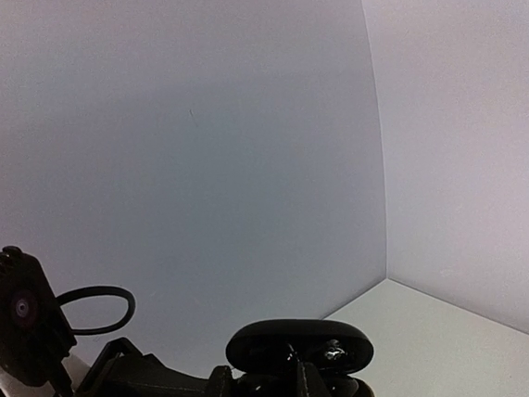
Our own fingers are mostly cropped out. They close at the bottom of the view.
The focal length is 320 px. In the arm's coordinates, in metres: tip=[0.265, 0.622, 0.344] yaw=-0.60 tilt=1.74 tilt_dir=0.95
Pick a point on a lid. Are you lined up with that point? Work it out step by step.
Lid: pixel (269, 347)
Going straight down, the gripper lands at: (268, 393)
Gap right in the image ≈ 0.001 m
Gap up in the image ≈ 0.014 m
Image right, in the arm's axes = (cos(yaw), sin(yaw)) = (cos(-0.60), sin(-0.60)) = (0.825, -0.565)
Image up, in the arm's axes = (-sin(yaw), cos(yaw)) = (0.565, 0.825)
Move = gap right × image right + gap up × image up = 0.001 × (0.825, -0.565) + 0.014 × (0.565, 0.825) = (0.009, 0.011) m
Target = tip + move = (0.265, 0.622) + (0.009, 0.011) = (0.274, 0.633) m
Length of the move = √(0.009² + 0.011²) = 0.014 m
Lined up (within 0.02 m)? 0.014 < 0.02, so yes
